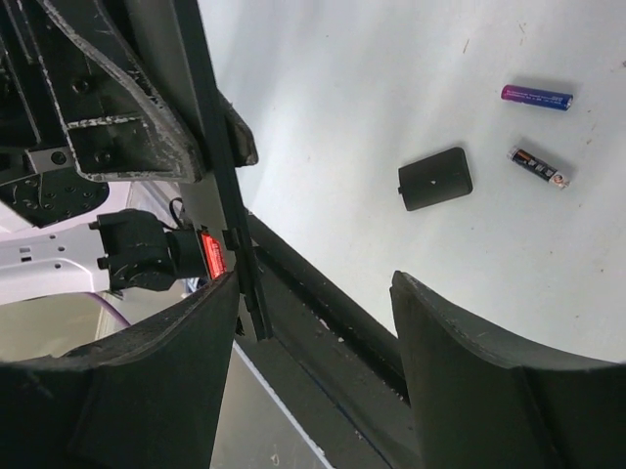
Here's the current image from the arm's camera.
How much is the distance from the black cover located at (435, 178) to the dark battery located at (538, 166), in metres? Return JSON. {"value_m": 0.073}
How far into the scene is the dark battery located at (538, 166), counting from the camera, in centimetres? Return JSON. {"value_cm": 25.1}
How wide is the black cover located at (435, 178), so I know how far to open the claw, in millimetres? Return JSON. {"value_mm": 38}
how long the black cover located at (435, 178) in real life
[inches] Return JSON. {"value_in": 2.3}
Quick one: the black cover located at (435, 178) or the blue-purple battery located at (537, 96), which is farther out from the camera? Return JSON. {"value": "black cover"}
